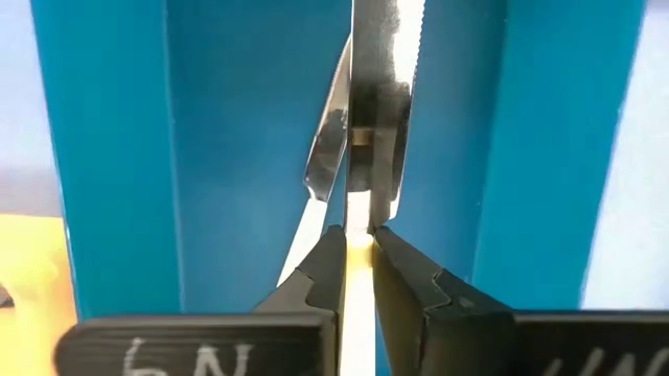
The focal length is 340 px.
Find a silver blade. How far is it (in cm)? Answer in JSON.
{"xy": [387, 19], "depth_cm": 7.7}
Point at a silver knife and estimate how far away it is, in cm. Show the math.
Location: (328, 145)
Endpoints: (307, 159), (337, 168)
Size in pixels = sqrt((337 - 307)^2 + (168 - 159)^2) = 31 px
True size ≈ 1.6 cm
Distance = focal length * true size / size in pixels = 340 * 1.6 / 31 = 17.5 cm
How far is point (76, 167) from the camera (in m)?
0.12
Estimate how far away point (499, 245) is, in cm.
16.8
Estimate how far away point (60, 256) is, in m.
0.19
